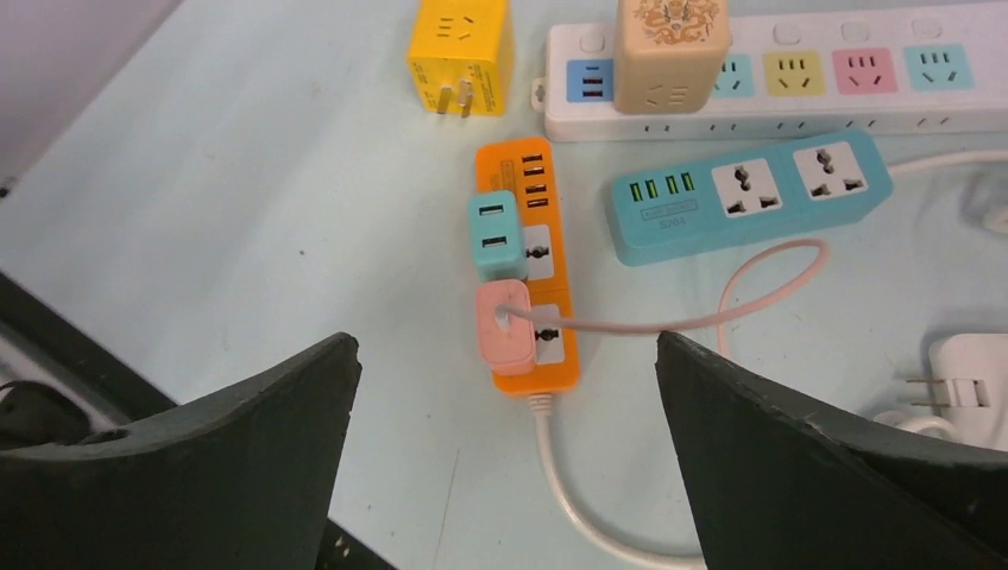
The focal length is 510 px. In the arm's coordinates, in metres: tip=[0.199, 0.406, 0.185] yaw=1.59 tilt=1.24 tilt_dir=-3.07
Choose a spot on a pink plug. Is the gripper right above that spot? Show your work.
Pink plug: at (505, 333)
Where the gripper would land: (551, 408)
Error right in the picture ≈ -0.015 m
Error up in the picture ≈ 0.028 m
Picture right, in the arm's axes = (cos(yaw), sin(yaw)) = (cos(1.59), sin(1.59)) = (-0.019, 1.000)
Picture up, in the arm's axes = (-sin(yaw), cos(yaw)) = (-1.000, -0.019)
Move = error right × picture right + error up × picture up = -0.015 × (-0.019, 1.000) + 0.028 × (-1.000, -0.019) = (-0.028, -0.016) m
New position = tip + move = (0.199, 0.406) + (-0.028, -0.016) = (0.171, 0.390) m
Length of the move = √((-0.028)² + (-0.016)²) = 0.032 m
Lined up (within 0.02 m)? 0.032 ≥ 0.02, so no
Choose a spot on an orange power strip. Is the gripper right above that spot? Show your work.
Orange power strip: at (516, 160)
Where the gripper would land: (551, 408)
Error right in the picture ≈ -0.015 m
Error up in the picture ≈ 0.148 m
Picture right, in the arm's axes = (cos(yaw), sin(yaw)) = (cos(1.59), sin(1.59)) = (-0.019, 1.000)
Picture up, in the arm's axes = (-sin(yaw), cos(yaw)) = (-1.000, -0.019)
Move = error right × picture right + error up × picture up = -0.015 × (-0.019, 1.000) + 0.148 × (-1.000, -0.019) = (-0.148, -0.018) m
New position = tip + move = (0.199, 0.406) + (-0.148, -0.018) = (0.051, 0.388) m
Length of the move = √((-0.148)² + (-0.018)²) = 0.149 m
Lined up (within 0.02 m)? 0.149 ≥ 0.02, so no
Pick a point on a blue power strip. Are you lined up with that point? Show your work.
Blue power strip: at (806, 184)
Where the gripper would land: (551, 408)
Error right in the picture ≈ 0.154 m
Error up in the picture ≈ 0.122 m
Picture right, in the arm's axes = (cos(yaw), sin(yaw)) = (cos(1.59), sin(1.59)) = (-0.019, 1.000)
Picture up, in the arm's axes = (-sin(yaw), cos(yaw)) = (-1.000, -0.019)
Move = error right × picture right + error up × picture up = 0.154 × (-0.019, 1.000) + 0.122 × (-1.000, -0.019) = (-0.125, 0.152) m
New position = tip + move = (0.199, 0.406) + (-0.125, 0.152) = (0.074, 0.558) m
Length of the move = √((-0.125)² + 0.152²) = 0.197 m
Lined up (within 0.02 m)? 0.197 ≥ 0.02, so no
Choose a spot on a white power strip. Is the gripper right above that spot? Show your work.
White power strip: at (876, 89)
Where the gripper would land: (551, 408)
Error right in the picture ≈ 0.208 m
Error up in the picture ≈ 0.185 m
Picture right, in the arm's axes = (cos(yaw), sin(yaw)) = (cos(1.59), sin(1.59)) = (-0.019, 1.000)
Picture up, in the arm's axes = (-sin(yaw), cos(yaw)) = (-1.000, -0.019)
Move = error right × picture right + error up × picture up = 0.208 × (-0.019, 1.000) + 0.185 × (-1.000, -0.019) = (-0.189, 0.204) m
New position = tip + move = (0.199, 0.406) + (-0.189, 0.204) = (0.010, 0.610) m
Length of the move = √((-0.189)² + 0.204²) = 0.278 m
Lined up (within 0.02 m)? 0.278 ≥ 0.02, so no
